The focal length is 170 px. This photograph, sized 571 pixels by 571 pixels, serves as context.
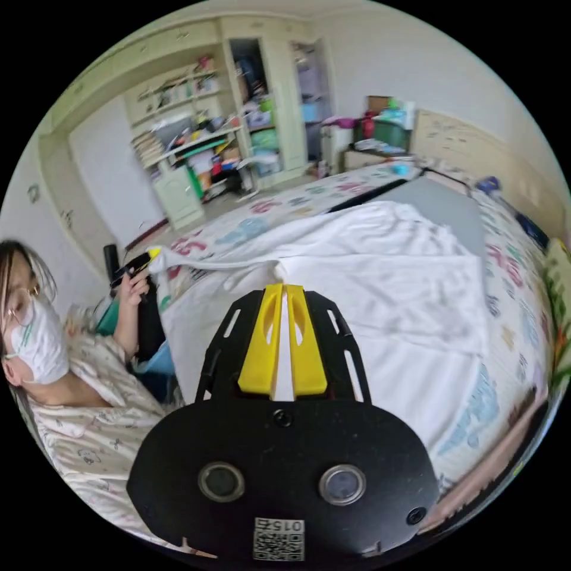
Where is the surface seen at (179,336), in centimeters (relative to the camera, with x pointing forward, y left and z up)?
(35.5, 26.2, -11.7)

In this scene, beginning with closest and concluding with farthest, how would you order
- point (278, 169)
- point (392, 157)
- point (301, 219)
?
point (301, 219) < point (392, 157) < point (278, 169)

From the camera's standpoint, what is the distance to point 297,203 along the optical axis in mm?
703

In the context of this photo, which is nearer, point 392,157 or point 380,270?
point 380,270

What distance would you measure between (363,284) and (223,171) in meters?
3.085

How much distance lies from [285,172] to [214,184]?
129.0 centimetres

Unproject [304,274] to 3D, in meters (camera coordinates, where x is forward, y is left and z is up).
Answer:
(0.402, -0.047, 0.035)

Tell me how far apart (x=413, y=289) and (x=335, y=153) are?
2.765m

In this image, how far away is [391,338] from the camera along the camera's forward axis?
276 mm

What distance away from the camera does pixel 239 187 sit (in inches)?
92.64

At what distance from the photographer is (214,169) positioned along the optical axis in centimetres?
226.6

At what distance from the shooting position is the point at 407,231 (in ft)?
1.496

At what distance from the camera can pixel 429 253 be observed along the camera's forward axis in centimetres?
38.6

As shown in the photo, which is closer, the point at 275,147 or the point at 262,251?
the point at 262,251

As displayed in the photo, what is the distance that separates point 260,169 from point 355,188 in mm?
2405

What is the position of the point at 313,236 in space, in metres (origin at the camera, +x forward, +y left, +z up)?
(0.486, -0.084, 0.158)

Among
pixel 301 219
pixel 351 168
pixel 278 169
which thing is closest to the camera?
pixel 301 219

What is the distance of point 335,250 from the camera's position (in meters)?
0.439

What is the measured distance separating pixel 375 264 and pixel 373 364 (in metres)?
0.246

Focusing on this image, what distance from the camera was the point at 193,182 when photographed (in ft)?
6.779

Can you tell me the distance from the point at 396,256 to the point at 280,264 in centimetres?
31.9

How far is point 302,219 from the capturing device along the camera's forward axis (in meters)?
0.558

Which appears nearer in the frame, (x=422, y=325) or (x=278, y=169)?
(x=422, y=325)
